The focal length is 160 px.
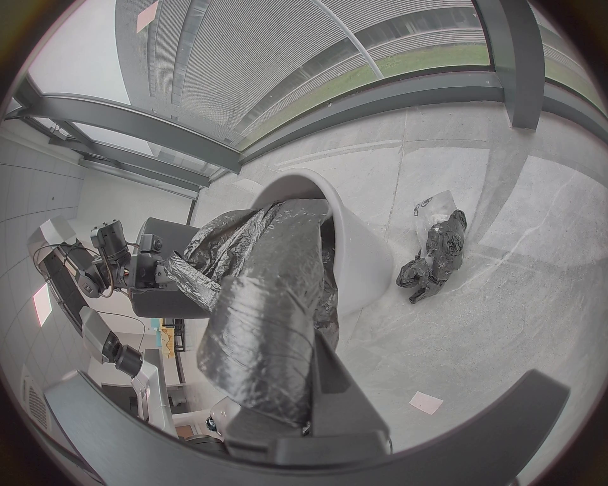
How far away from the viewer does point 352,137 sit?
17.09 inches

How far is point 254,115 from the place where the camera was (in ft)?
2.051

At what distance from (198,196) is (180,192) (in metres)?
0.371

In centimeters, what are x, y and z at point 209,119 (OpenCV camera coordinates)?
(-51.3, -67.0, 66.8)

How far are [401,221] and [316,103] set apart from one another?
52.7 centimetres

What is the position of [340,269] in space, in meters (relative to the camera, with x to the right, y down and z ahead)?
(0.029, 0.021, 0.130)

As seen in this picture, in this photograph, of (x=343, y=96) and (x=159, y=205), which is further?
(x=159, y=205)

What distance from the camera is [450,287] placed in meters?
0.230

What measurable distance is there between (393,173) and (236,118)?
30.73 inches

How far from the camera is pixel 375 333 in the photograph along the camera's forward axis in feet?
1.015

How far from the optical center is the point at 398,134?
32.8 centimetres

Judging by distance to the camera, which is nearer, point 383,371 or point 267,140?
point 383,371

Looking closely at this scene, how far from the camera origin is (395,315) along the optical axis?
0.291 metres

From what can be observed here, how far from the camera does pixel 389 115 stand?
1.132 ft

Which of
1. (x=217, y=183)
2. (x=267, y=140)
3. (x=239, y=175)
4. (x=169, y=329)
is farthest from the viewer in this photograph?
(x=169, y=329)

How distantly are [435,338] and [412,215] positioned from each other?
0.244m

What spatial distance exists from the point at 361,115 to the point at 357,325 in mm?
585

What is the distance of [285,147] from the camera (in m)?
0.702

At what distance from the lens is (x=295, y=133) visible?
60.9cm

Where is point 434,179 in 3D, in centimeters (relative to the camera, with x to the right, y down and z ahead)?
(26.7, -13.3, 26.9)

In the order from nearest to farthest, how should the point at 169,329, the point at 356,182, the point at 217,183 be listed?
the point at 356,182 < the point at 217,183 < the point at 169,329

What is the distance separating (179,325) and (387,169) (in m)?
3.721

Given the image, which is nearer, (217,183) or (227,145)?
(227,145)
